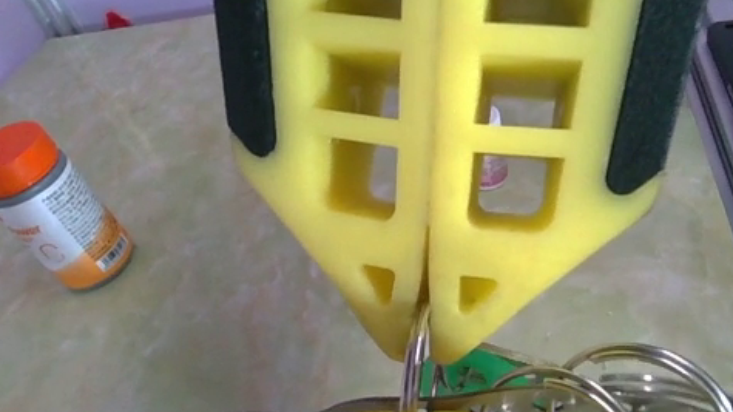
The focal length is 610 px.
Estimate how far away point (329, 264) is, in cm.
7.9
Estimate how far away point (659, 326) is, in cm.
30.5
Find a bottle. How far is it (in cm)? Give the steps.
Position in the image: (14, 167)
Opposite edges: (17, 234), (81, 177)
Size in pixels = √((81 - 17)² + (234 - 177)²) = 86 px
Actual size ≈ 5.0 cm
Depth = focal length · actual size / size in pixels = 610 · 5.0 / 86 = 35.5 cm
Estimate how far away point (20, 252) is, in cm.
46.1
